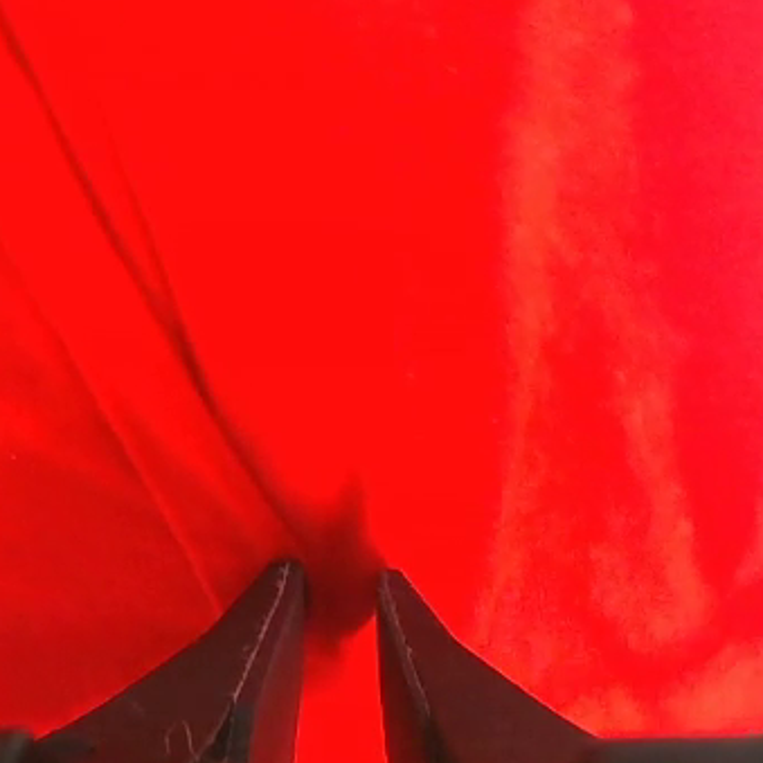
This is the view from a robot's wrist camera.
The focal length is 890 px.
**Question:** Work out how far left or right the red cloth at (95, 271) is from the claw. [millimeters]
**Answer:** 31 mm to the left

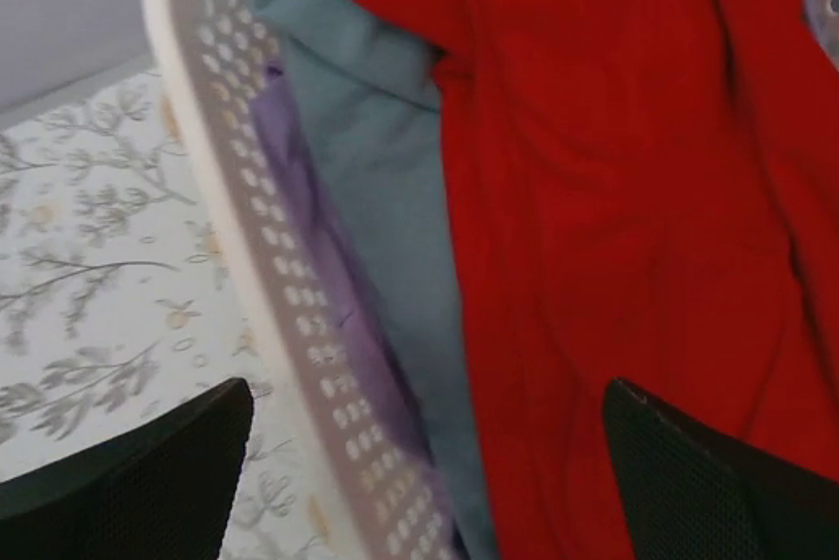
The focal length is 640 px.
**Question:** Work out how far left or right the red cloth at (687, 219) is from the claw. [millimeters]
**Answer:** 83 mm to the right

